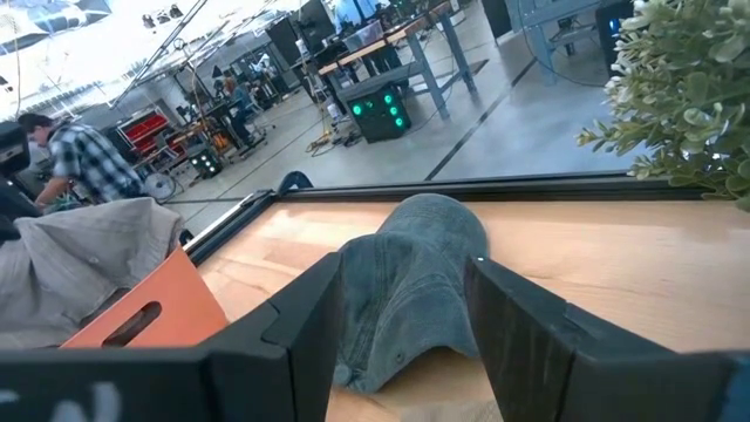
The gripper's vertical error to the dark green hat at 417,276, expressed in its own frame, is 8.9 centimetres down.
Projected onto the approach axis, the distance from the fingertips to the dark green hat at 417,276 comes to 15.1 centimetres.
The lateral shift required before the jaws line up with the dark green hat at 417,276 is 2.1 centimetres to the right.
